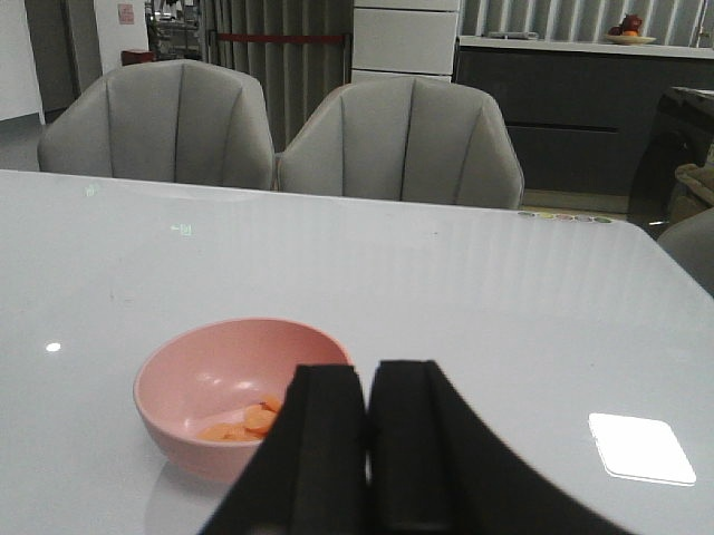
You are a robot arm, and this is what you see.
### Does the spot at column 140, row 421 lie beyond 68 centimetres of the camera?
No

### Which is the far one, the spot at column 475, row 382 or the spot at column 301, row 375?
spot at column 475, row 382

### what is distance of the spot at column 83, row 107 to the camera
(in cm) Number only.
115.1

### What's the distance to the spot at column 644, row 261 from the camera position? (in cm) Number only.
70.3

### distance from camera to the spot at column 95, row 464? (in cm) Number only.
35.1

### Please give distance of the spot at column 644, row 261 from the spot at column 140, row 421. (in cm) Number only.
61.7

